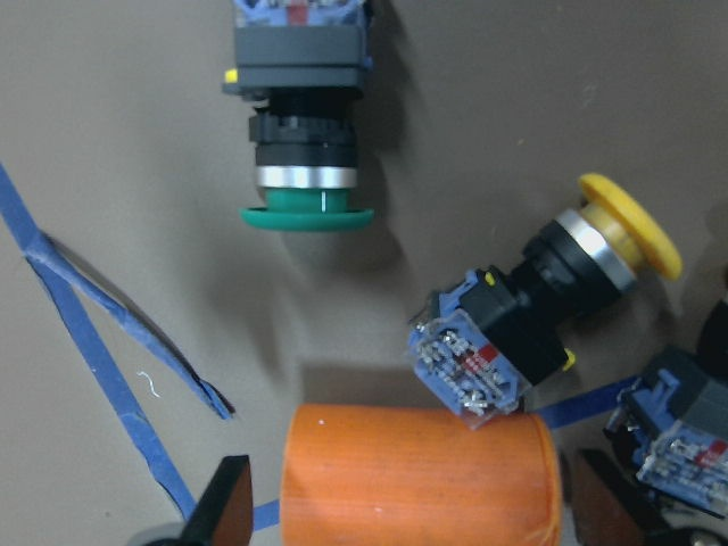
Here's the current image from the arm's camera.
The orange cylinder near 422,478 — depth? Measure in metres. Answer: 0.152
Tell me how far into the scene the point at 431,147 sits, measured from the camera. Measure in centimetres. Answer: 16.7
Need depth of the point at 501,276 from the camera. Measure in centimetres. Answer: 15.6
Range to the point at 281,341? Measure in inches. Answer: 7.3
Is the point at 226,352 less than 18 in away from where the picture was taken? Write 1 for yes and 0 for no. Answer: 1
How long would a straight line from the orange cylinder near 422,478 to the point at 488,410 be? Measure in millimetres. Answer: 28
